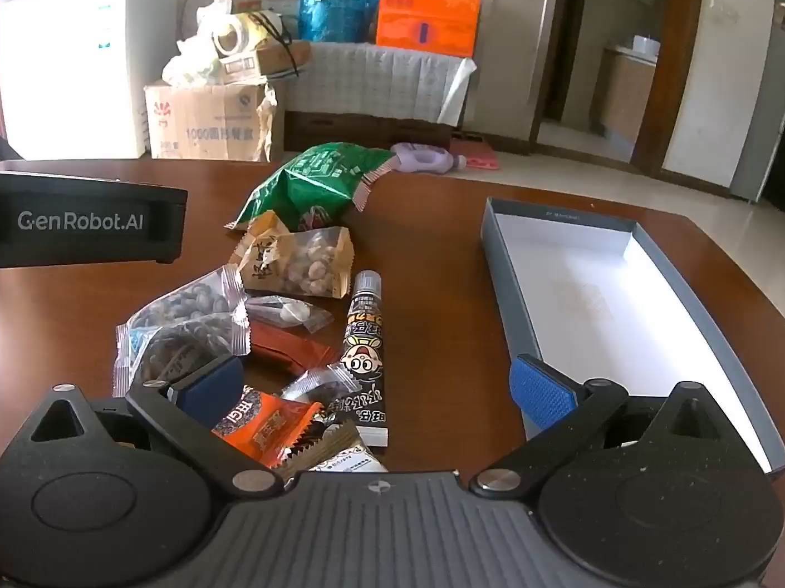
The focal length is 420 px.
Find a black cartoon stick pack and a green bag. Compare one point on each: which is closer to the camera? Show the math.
Black cartoon stick pack: at (367, 361), depth ≈ 24.3 cm
Green bag: at (314, 183), depth ≈ 33.2 cm
Comparison: 24.3 < 33.2
Answer: black cartoon stick pack
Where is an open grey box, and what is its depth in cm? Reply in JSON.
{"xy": [582, 289], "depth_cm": 34.6}
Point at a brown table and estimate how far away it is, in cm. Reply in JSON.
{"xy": [437, 267], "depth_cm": 36.1}
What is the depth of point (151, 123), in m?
1.380
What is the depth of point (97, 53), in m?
1.313
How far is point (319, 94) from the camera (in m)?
1.708
